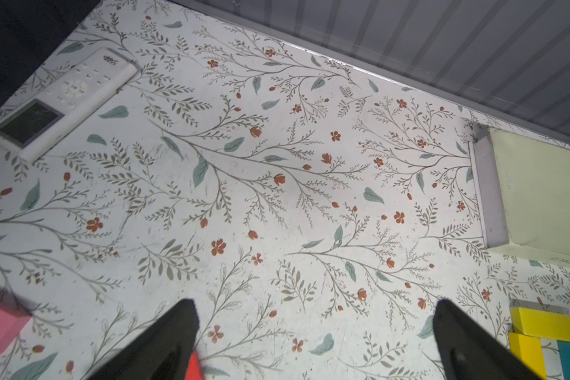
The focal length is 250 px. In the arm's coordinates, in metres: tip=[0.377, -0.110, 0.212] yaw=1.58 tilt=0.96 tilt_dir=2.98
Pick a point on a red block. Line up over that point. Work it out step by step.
Red block: pixel (196, 373)
Spot straight below the gripper: (269, 307)
Gap right in the image ≈ -0.060 m
Gap up in the image ≈ -0.048 m
Image right, in the arm's axes = (cos(yaw), sin(yaw)) = (cos(1.58), sin(1.58)) = (-0.009, 1.000)
Image up, in the arm's axes = (-sin(yaw), cos(yaw)) = (-1.000, -0.009)
Move = gap right × image right + gap up × image up = -0.060 × (-0.009, 1.000) + (-0.048) × (-1.000, -0.009) = (0.049, -0.060) m
New position = tip + move = (0.377, -0.110) + (0.049, -0.060) = (0.426, -0.170) m
Distance to move = √(0.049² + (-0.060)²) = 0.077 m
Lined up to begin with (within 0.02 m)? 0.077 ≥ 0.02, so no
